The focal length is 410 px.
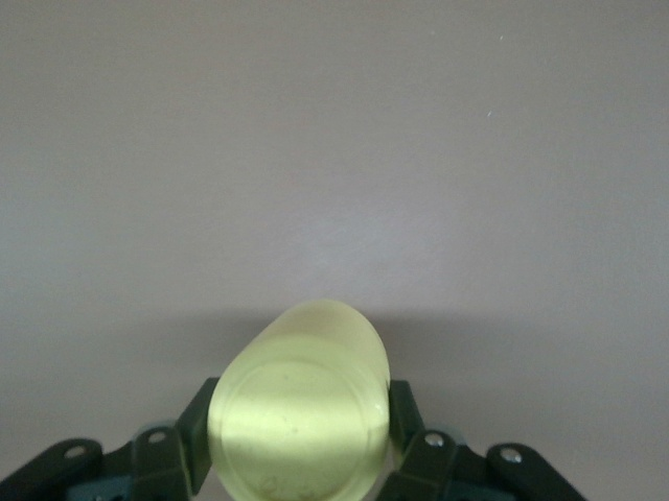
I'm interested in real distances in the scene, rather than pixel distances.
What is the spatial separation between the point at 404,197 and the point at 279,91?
0.11 m

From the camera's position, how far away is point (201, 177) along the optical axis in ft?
0.87

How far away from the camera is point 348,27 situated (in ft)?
0.89

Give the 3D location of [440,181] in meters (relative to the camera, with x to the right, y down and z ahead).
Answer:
(0.066, -0.045, 0.258)

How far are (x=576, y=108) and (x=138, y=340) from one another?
318 millimetres

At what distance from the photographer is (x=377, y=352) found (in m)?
0.19

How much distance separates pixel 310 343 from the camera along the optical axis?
128mm

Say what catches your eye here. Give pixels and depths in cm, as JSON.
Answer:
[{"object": "yellow cup", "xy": [300, 402], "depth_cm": 11.8}]

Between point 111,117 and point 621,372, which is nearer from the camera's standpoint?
point 621,372

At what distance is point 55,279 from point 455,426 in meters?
0.27

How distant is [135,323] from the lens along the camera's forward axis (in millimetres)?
257

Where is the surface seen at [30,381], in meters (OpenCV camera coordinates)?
(-0.195, 0.083, 0.256)

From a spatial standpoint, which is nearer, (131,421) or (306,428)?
(306,428)

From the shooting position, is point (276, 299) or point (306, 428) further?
point (276, 299)

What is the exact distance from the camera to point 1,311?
26.0 centimetres

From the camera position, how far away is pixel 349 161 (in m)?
0.26

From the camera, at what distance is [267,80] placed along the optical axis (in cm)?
26.9

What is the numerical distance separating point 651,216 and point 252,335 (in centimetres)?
26.1
